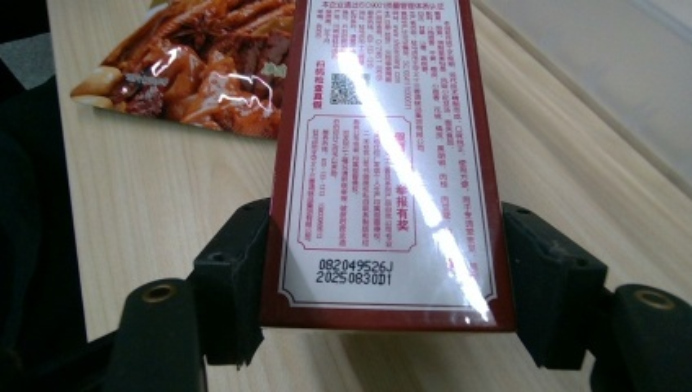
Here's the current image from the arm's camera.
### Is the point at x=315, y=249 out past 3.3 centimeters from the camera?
Yes.

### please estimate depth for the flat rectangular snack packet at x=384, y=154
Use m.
0.084 meters.

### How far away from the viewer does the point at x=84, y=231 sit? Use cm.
15.9 centimeters.

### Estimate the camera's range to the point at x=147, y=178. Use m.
0.167 meters.

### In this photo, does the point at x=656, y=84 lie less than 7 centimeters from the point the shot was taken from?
No.

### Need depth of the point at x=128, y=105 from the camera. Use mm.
178 millimeters.

